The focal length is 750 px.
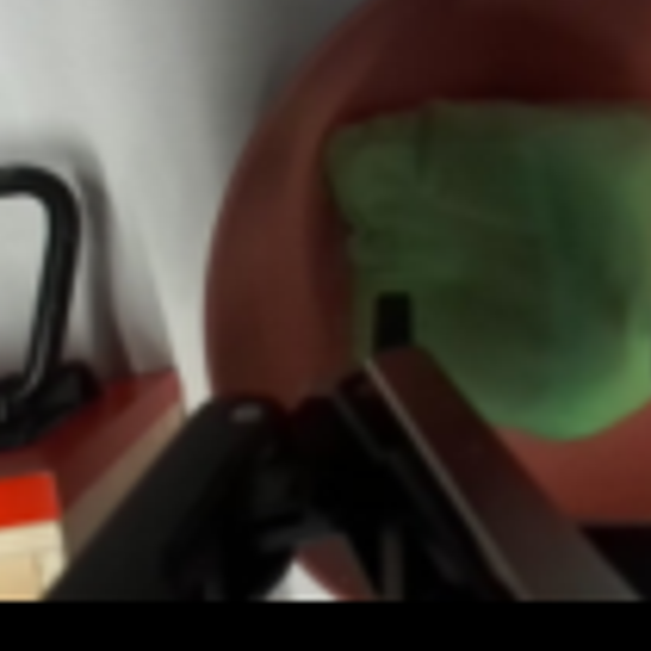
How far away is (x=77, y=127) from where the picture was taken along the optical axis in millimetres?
209

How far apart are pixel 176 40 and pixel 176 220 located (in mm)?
50

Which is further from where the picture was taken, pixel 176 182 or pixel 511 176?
pixel 176 182

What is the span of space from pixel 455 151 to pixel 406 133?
1.2 centimetres

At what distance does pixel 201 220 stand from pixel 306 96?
77 mm

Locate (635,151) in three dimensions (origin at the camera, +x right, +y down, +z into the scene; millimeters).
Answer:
(68, -38, 155)

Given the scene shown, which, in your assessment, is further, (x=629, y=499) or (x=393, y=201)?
(x=629, y=499)

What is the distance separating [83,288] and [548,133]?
0.14 metres

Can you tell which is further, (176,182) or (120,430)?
(176,182)

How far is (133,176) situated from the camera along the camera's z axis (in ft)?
0.70

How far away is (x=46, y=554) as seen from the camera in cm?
15.4

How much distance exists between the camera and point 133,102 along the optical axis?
206 mm

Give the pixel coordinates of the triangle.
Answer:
(517, 269)

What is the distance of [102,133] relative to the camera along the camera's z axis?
0.21 meters

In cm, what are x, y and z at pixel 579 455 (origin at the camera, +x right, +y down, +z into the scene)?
(7.5, 3.8, 22.3)

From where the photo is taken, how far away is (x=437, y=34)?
16.4cm

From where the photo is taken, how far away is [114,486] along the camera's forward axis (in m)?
0.18

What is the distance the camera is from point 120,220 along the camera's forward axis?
21.8cm
